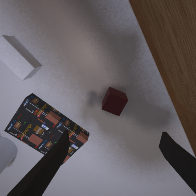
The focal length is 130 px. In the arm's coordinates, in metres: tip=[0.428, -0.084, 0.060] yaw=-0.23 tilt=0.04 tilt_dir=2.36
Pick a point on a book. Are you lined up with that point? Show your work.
Book: at (44, 126)
Where the gripper would land: (110, 100)
Offset right in the picture: about -0.153 m
Offset up in the picture: about -0.076 m
Picture right, in the arm's axes = (cos(yaw), sin(yaw)) = (cos(-0.23), sin(-0.23)) = (0.974, -0.228)
Picture up, in the arm's axes = (-sin(yaw), cos(yaw)) = (0.228, 0.974)
Move = offset right * picture right + offset up * picture up = -0.153 * (0.974, -0.228) + (-0.076) * (0.228, 0.974) = (-0.166, -0.039) m
New position = tip + move = (0.428, -0.084) + (-0.166, -0.039) = (0.262, -0.123) m
Distance to move = sqrt((-0.166)^2 + (-0.039)^2) = 0.171 m
Lined up (within 0.02 m)? 0.171 >= 0.02, so no
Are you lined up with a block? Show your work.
Block: at (114, 101)
Where the gripper would land: (110, 100)
Offset right in the picture: about 0.007 m
Offset up in the picture: about -0.002 m
Picture right, in the arm's axes = (cos(yaw), sin(yaw)) = (cos(-0.23), sin(-0.23)) = (0.974, -0.228)
Picture up, in the arm's axes = (-sin(yaw), cos(yaw)) = (0.228, 0.974)
Move = offset right * picture right + offset up * picture up = 0.007 * (0.974, -0.228) + (-0.002) * (0.228, 0.974) = (0.006, -0.004) m
New position = tip + move = (0.428, -0.084) + (0.006, -0.004) = (0.434, -0.088) m
Distance to move = sqrt(0.006^2 + (-0.004)^2) = 0.007 m
Lined up (within 0.02 m)? 0.007 < 0.02, so yes
